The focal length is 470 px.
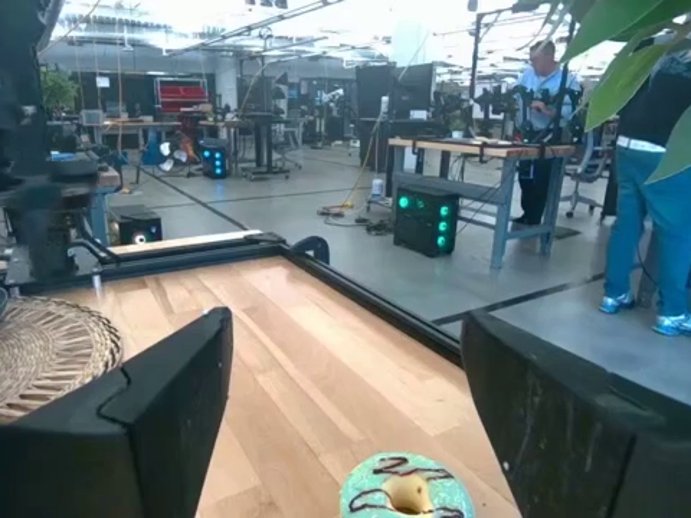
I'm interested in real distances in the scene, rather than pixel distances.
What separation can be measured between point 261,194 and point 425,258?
2.110 m

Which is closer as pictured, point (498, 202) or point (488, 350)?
point (488, 350)

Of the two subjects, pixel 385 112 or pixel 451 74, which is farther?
pixel 385 112

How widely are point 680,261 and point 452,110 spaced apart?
2203 mm

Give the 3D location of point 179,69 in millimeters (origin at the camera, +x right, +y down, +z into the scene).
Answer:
(-1886, -2146, 5117)

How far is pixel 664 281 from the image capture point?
2692 millimetres

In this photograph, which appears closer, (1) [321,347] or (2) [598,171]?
(1) [321,347]

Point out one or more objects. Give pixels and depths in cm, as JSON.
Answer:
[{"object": "green donut", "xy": [405, 491], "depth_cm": 29.7}]

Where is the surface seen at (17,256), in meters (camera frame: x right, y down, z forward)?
(-0.526, -0.003, 0.701)

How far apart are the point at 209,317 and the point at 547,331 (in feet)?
9.393

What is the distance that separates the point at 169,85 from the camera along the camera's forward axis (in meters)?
5.080

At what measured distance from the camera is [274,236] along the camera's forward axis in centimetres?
88.3

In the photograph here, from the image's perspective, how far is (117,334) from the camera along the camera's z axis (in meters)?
0.521

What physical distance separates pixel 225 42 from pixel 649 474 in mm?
5849

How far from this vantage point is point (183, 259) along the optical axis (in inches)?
29.98

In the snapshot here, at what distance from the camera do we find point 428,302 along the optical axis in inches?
117.65

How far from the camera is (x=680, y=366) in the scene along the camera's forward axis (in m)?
2.387

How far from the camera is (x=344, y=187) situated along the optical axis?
5540 mm
